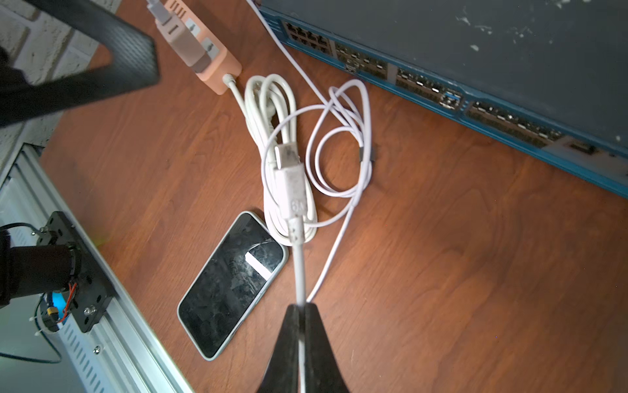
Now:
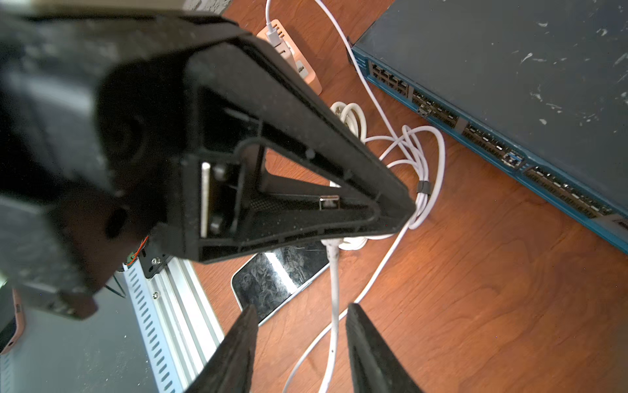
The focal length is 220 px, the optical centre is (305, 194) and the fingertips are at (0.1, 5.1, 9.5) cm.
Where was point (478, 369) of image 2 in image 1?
[455, 343]
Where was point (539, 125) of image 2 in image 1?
[471, 53]
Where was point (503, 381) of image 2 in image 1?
[482, 349]
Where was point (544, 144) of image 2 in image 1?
[480, 74]
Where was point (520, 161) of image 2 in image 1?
[459, 99]
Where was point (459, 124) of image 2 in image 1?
[390, 73]
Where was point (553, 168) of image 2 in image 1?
[493, 99]
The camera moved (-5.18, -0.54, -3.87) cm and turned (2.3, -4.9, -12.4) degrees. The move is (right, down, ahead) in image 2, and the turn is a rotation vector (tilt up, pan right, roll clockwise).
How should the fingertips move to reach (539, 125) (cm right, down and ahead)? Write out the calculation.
In image 1: (471, 53)
Lens distortion: small, but non-square pixels can throw off triangulation
Depth by eye ≈ 20.0 cm
Right of the camera ≈ 21.3 cm
Down from the camera ≈ -5.8 cm
From the fingertips = (right, down, depth) - fingertips = (21.3, -5.8, 20.0) - (0.1, 5.1, 9.5) = (21.2, -10.9, 10.5) cm
Between the fingers? no
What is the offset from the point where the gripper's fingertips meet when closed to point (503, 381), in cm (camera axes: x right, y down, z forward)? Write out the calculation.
In image 1: (482, 349)
Lens distortion: small, but non-square pixels can throw off triangulation
Depth by eye ≈ 19.8 cm
Right of the camera ≈ 17.9 cm
Down from the camera ≈ 15.7 cm
From the fingertips = (right, down, depth) - fingertips = (17.9, 15.7, 19.8) - (0.1, 5.1, 9.5) = (17.8, 10.6, 10.3) cm
Between the fingers? no
